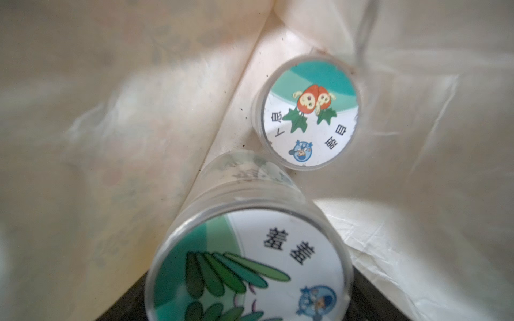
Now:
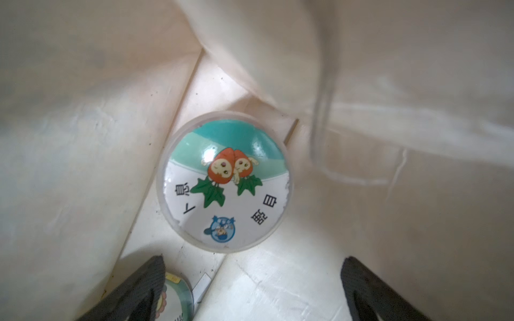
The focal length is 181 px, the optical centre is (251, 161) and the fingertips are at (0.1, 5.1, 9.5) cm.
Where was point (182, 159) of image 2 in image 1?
[279, 92]
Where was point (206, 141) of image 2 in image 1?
[299, 78]
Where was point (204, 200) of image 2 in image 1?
[291, 126]
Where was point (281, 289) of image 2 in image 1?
[329, 216]
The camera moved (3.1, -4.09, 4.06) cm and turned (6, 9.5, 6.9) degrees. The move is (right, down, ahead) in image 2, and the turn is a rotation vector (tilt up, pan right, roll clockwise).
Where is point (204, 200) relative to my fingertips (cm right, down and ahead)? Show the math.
In image 1: (291, 126)
Lens distortion: small, but non-square pixels can throw off triangulation
Depth ≈ 11.6 cm
Right of the camera ≈ -3.0 cm
Down from the camera ≈ 2.3 cm
Offset = (right, down, depth) − fingertips = (-3.0, 2.3, 11.6) − (0.1, 5.1, 9.5) = (-3.1, -2.8, 2.1) cm
Would closing now pinch that exact spot? no
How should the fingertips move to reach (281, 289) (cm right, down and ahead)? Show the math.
In image 1: (329, 216)
Lens distortion: small
Without the rotation = (329, 216) rotated by (-6, -9.5, -6.9) degrees = (304, 226)
Parallax in y = 226 − 289 = -63 px
Pixels from centre = 226 − 161 = 65 px
Depth = (focal length × move down − pixels from centre × move ahead) ÷ parallax = (181 × (-4.09) − 65 × 4.06) ÷ (-63) = (-740.29 − 263.9) ÷ (-63) = -1004.19 ÷ (-63) = 15.9 cm
Right of the camera ≈ 2.7 cm
Down from the camera ≈ 10.6 cm
Offset = (right, down, depth) − fingertips = (2.7, 10.6, 15.9) − (0.1, 5.1, 9.5) = (2.6, 5.5, 6.4) cm
Would closing now pinch that exact spot? no
